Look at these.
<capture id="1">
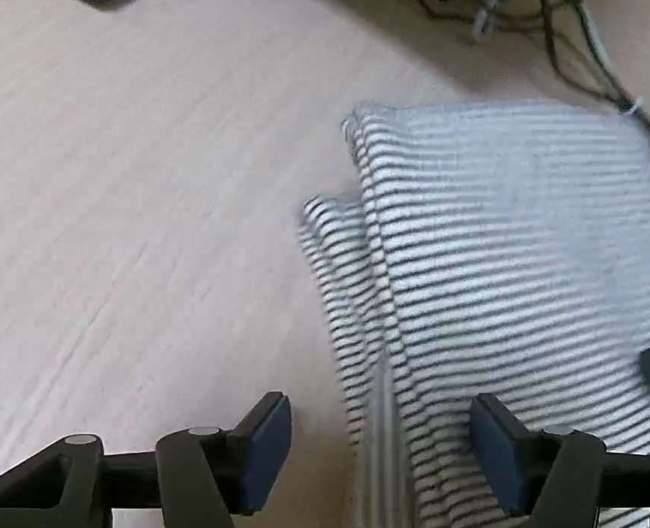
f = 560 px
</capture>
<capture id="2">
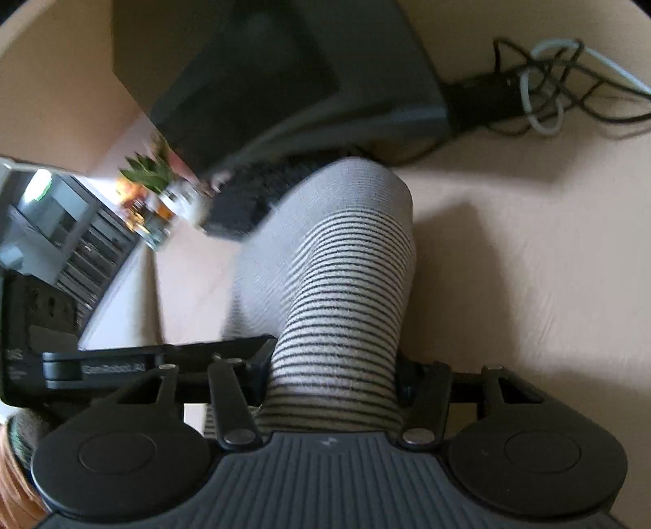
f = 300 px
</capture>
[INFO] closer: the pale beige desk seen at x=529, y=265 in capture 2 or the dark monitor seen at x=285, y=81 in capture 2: pale beige desk
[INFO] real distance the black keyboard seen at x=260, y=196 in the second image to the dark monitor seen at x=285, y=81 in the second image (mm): 229
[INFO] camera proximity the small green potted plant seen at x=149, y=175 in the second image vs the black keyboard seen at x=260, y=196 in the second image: black keyboard
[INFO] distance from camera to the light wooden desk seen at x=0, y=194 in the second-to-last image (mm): 193
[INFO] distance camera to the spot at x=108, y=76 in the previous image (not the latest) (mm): 243
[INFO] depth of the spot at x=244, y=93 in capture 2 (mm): 265
